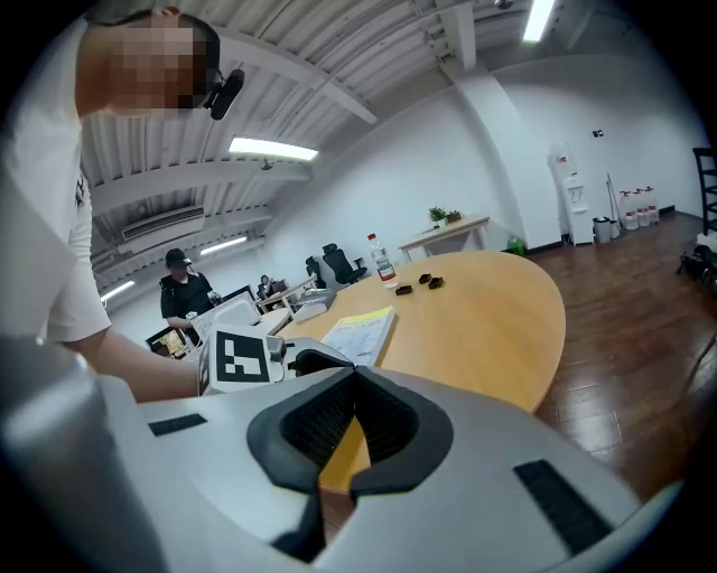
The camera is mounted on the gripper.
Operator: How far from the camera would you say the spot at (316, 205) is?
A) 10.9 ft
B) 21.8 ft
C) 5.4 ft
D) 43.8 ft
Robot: A
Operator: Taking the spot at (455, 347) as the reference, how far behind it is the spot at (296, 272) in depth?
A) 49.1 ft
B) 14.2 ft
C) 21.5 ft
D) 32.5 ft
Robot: B
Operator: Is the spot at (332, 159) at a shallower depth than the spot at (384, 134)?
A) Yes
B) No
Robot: B
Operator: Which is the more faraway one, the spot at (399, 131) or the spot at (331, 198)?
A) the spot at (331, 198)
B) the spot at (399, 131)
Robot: A
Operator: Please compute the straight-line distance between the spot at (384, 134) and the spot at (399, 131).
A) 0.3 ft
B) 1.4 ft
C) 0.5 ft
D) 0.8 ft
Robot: D
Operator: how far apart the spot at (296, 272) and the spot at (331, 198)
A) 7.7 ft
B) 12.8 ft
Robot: A
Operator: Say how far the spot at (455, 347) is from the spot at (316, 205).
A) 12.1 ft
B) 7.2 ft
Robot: A
